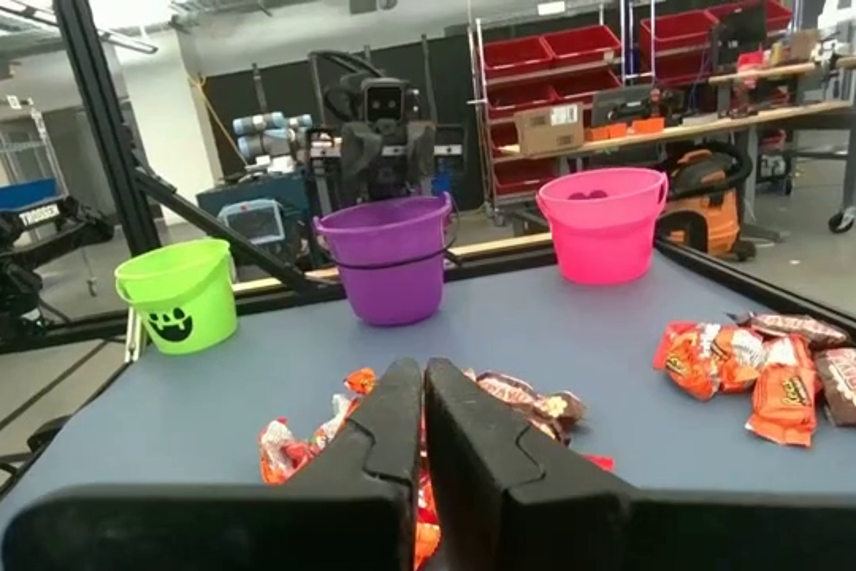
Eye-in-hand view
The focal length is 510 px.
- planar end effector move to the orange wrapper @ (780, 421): 259 mm right / 146 mm down
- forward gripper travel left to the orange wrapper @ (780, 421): 192 mm
